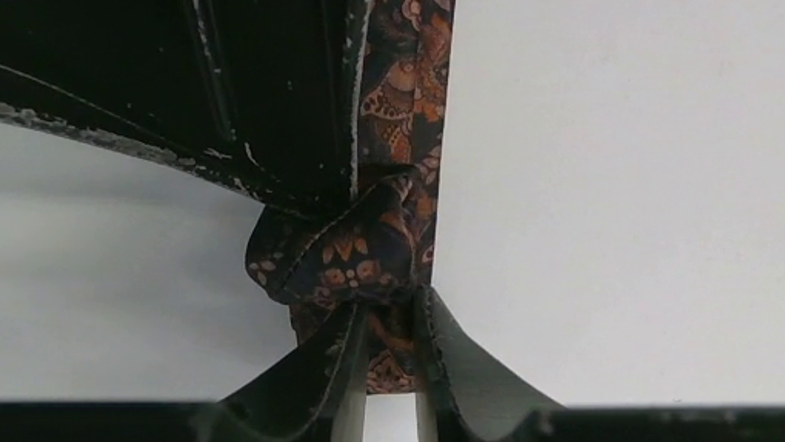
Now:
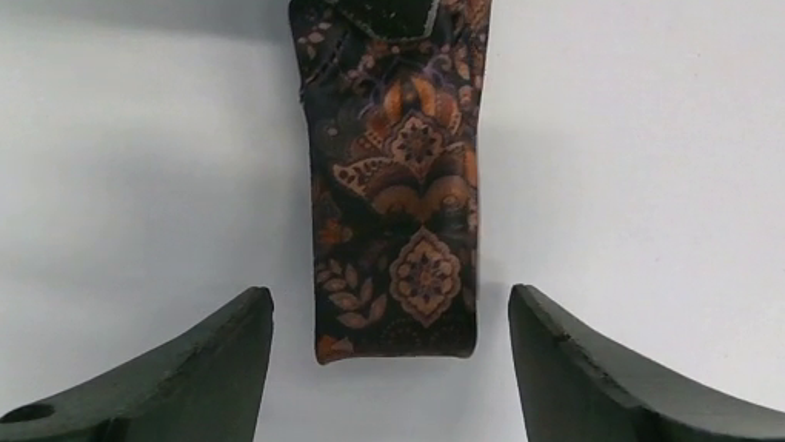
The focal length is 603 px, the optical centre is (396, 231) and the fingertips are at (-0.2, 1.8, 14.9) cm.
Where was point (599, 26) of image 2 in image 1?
[544, 61]
